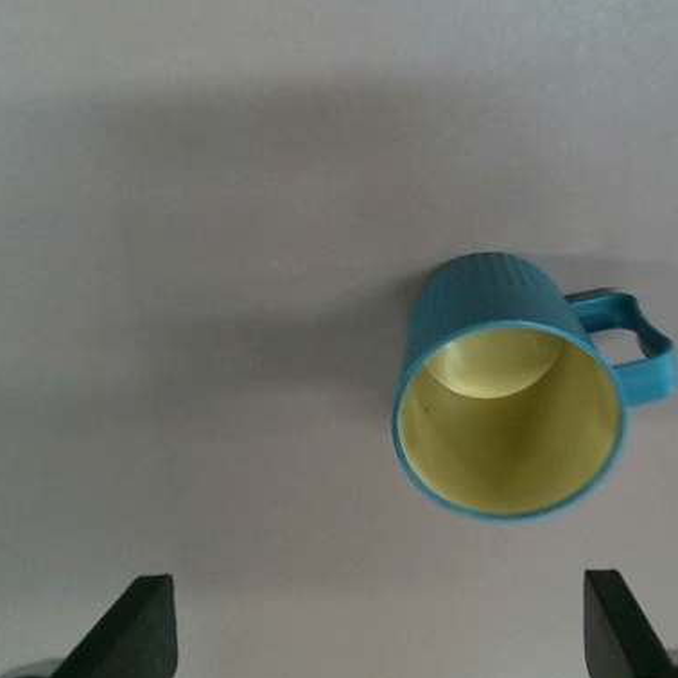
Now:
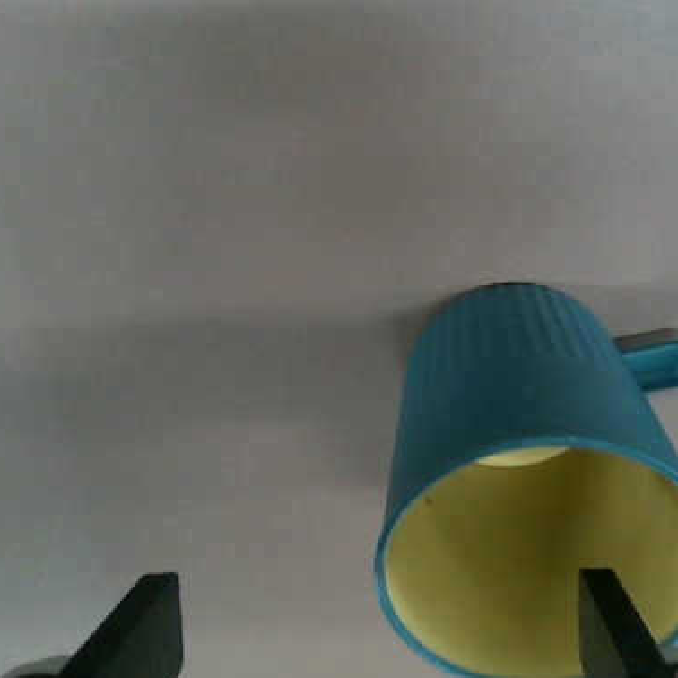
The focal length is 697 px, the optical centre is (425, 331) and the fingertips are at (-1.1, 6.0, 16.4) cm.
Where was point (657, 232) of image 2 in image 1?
[592, 215]
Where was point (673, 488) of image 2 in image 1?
[591, 365]
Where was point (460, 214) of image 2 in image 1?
[447, 203]
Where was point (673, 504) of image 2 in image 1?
[591, 381]
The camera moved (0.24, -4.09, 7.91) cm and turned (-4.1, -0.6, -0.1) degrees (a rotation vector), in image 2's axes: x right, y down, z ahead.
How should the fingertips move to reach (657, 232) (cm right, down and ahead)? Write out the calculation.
In image 1: (592, 215)
Lens distortion: small
With the camera's turn undone = (592, 215) rotated by (4.1, 0.6, 0.1) degrees = (603, 163)
Disparity in y = 163 − 232 = -69 px
Pixels from centre = 163 − 331 = -168 px
Depth = (focal length × move down − pixels from centre × move ahead) / disparity = (697 × (-4.09) − (-168) × 7.91) / (-69) = (-2850.73 − (-1328.88)) / (-69) = -1521.85 / (-69) = 22.1 cm
Right of the camera = (x − centre x) × depth / focal length = (657 − 425) × 22.1 / 697 = 7.4 cm
Down from the camera = (y − centre y) × depth / focal length = (232 − 331) × 22.1 / 697 = -3.1 cm
Offset = (right, down, depth) − fingertips = (7.4, -3.1, 22.1) − (-1.1, 6.0, 16.4) = (8.5, -9.1, 5.7) cm
Is that point where the fingertips would close? no
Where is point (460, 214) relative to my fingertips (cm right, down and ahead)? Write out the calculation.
In image 1: (447, 203)
Lens distortion: small
With the camera's turn undone = (447, 203) rotated by (4.1, 0.6, 0.1) degrees = (455, 151)
Disparity in y = 151 − 214 = -63 px
Pixels from centre = 151 − 331 = -180 px
Depth = (focal length × move down − pixels from centre × move ahead) / disparity = (697 × (-4.09) − (-180) × 7.91) / (-63) = (-2850.73 − (-1423.8)) / (-63) = -1426.93 / (-63) = 22.6 cm
Right of the camera = (x − centre x) × depth / focal length = (460 − 425) × 22.6 / 697 = 1.1 cm
Down from the camera = (y − centre y) × depth / focal length = (214 − 331) × 22.6 / 697 = -3.8 cm
Offset = (right, down, depth) − fingertips = (1.1, -3.8, 22.6) − (-1.1, 6.0, 16.4) = (2.2, -9.8, 6.2) cm
Is that point where the fingertips would close? no
